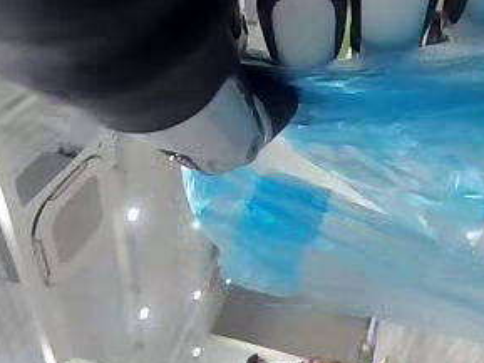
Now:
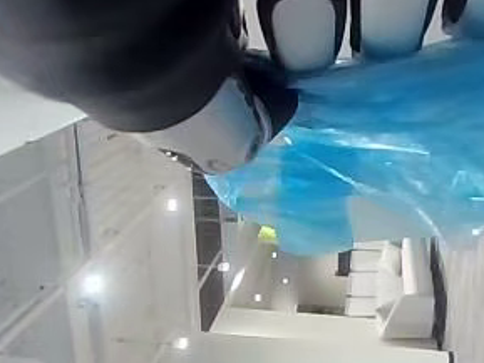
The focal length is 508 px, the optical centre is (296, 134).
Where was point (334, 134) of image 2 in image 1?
moved
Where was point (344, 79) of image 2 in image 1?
moved
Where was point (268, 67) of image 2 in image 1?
on the gripper
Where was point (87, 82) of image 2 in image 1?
on the gripper
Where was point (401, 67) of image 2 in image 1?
moved
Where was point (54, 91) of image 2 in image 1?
on the gripper
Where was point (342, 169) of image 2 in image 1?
moved
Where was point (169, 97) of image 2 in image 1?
on the gripper
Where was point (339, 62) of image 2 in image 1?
on the gripper
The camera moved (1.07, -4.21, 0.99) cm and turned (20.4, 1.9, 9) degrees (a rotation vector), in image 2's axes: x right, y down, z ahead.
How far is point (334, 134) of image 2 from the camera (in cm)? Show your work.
Same point in image 1: it moved, so can't triangulate
Depth by eye ≈ 11.3 cm
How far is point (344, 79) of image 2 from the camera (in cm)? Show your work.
Same point in image 1: it moved, so can't triangulate
Depth by eye ≈ 10.6 cm
